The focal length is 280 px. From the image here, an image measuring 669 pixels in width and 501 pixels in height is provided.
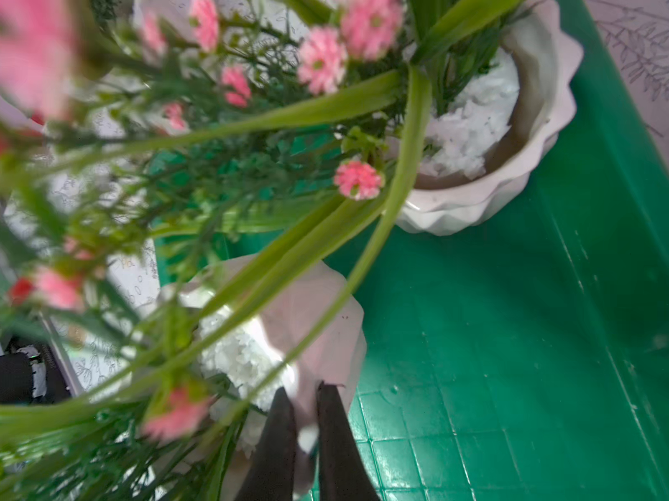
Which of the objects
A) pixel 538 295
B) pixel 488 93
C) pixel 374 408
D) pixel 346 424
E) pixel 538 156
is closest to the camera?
pixel 346 424

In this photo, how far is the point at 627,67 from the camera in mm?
165

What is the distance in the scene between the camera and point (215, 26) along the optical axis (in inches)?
2.41

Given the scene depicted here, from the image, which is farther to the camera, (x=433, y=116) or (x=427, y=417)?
(x=427, y=417)

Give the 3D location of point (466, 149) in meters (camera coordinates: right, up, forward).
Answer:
(0.055, 0.040, 0.126)

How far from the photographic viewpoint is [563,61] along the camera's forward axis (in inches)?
4.00

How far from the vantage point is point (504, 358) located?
17.3 centimetres

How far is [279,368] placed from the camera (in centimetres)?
9.0

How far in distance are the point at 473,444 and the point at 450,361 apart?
0.044m

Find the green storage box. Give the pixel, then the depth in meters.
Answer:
(516, 347), 0.172 meters

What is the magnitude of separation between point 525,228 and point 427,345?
0.279 feet

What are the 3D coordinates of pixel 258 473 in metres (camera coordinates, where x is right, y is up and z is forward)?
(-0.017, -0.046, 0.061)

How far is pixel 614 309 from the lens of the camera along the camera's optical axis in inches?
6.33

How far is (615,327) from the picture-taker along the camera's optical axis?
16.0cm

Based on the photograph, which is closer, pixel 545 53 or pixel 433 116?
pixel 545 53

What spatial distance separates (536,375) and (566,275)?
0.175ft

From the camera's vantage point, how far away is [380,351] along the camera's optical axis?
19.3cm

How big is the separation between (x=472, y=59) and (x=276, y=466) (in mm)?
146
